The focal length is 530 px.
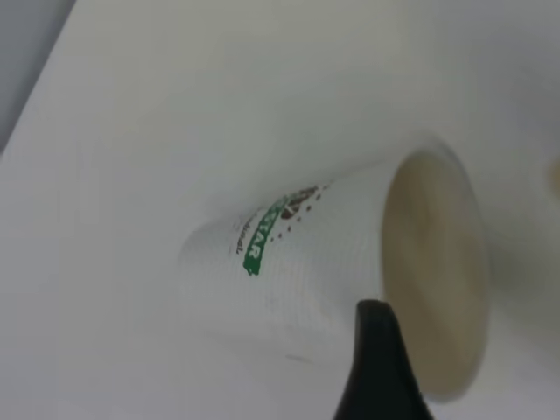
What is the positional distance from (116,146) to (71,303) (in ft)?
0.41

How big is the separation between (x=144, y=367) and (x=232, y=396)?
0.07m

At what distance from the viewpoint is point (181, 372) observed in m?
0.34

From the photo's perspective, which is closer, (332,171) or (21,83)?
(332,171)

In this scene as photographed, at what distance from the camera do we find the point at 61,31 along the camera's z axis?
1.193ft

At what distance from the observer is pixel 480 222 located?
0.763 ft

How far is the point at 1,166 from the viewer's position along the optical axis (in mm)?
416

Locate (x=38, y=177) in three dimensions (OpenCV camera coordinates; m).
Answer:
(-0.180, -0.029, 0.393)

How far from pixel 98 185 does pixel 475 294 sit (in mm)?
251

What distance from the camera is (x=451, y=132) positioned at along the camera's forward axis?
23.9 centimetres

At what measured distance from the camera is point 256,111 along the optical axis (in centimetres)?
29.0

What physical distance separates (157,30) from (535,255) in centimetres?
23.8

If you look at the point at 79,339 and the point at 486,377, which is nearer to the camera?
the point at 486,377

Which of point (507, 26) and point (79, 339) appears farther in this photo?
point (79, 339)

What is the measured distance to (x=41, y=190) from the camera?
1.289 feet

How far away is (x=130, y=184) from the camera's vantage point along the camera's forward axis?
0.35 m

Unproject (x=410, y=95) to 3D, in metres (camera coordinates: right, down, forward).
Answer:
(0.057, -0.055, 0.246)
